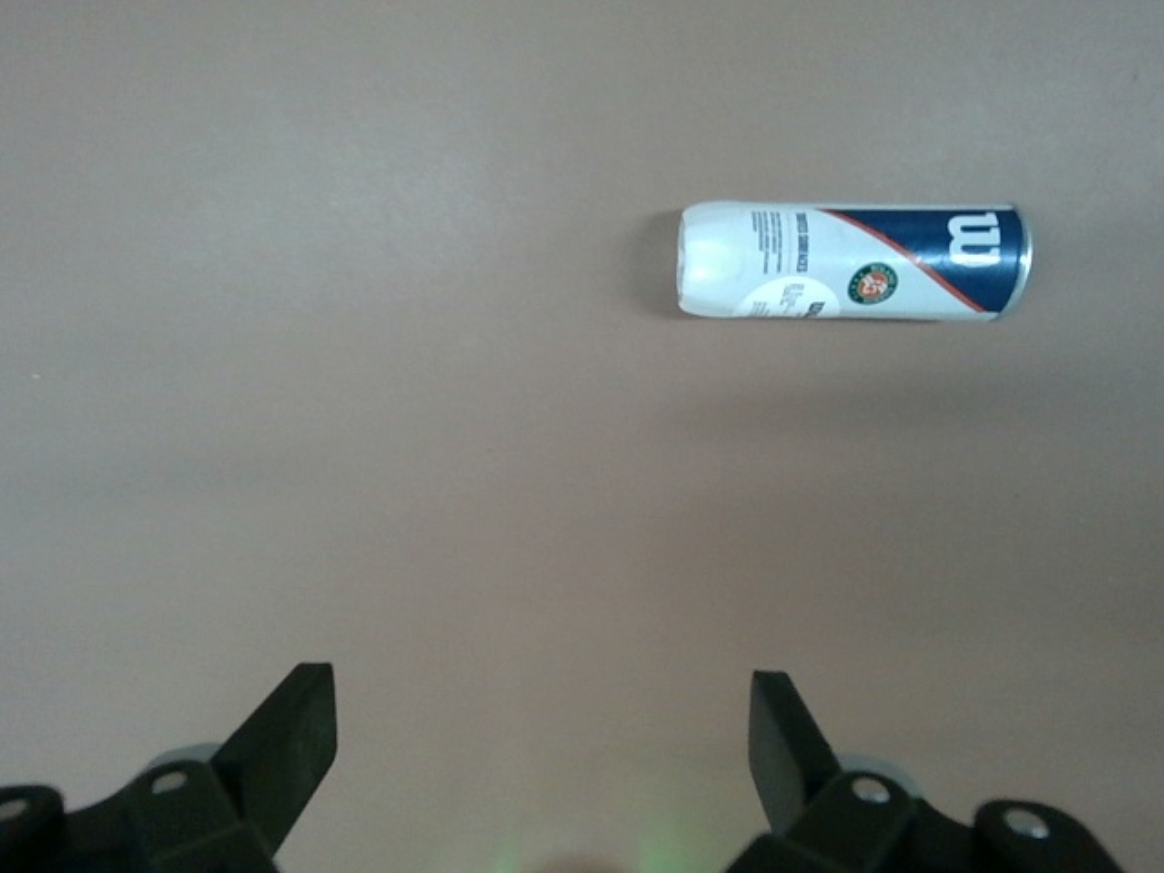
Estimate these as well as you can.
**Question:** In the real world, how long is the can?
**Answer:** 215 mm

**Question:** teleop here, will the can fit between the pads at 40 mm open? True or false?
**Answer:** false

